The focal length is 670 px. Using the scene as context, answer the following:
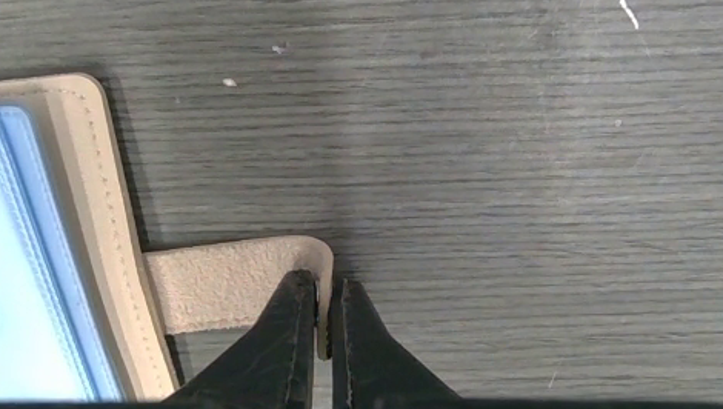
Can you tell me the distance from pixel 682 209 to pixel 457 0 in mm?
68

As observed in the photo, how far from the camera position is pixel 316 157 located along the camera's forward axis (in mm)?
139

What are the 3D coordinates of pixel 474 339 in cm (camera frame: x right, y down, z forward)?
(2.7, 3.2, 15.9)

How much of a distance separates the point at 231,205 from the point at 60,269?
39 mm

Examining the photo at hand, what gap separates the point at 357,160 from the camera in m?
0.140

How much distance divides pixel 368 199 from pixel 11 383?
0.095 meters

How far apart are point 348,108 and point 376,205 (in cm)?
2.2

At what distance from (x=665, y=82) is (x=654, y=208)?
28mm

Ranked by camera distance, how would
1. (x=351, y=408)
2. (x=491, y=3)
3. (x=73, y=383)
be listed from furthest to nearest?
(x=73, y=383), (x=491, y=3), (x=351, y=408)

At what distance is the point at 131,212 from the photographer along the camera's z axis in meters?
0.140

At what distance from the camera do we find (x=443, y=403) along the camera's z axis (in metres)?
0.035

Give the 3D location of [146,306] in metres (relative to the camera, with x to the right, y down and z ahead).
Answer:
(-0.048, 0.023, 0.148)

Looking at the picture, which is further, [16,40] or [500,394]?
[500,394]

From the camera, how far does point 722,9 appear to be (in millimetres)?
129

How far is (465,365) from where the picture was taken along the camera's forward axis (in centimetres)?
16.3

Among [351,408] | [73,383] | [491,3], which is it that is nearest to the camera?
[351,408]

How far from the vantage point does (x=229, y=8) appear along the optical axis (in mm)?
126

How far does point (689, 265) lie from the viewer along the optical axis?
15.2cm

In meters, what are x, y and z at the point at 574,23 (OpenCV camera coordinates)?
(0.041, -0.035, 0.129)

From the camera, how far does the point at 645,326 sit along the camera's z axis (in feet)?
0.523

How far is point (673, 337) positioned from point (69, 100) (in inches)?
5.74

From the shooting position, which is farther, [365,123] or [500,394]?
[500,394]

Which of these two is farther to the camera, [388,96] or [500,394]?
[500,394]
